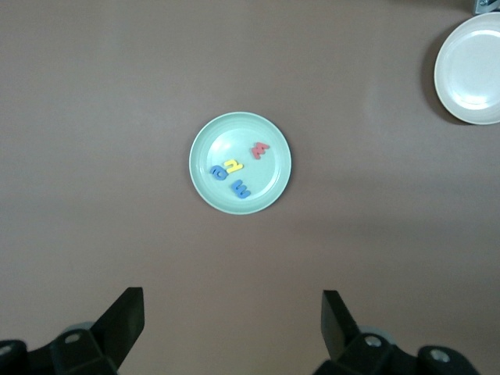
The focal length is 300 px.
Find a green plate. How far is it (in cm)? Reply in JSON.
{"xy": [245, 138], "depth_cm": 60.2}
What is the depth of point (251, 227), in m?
0.632
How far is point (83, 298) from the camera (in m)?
0.661
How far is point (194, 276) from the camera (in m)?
0.649
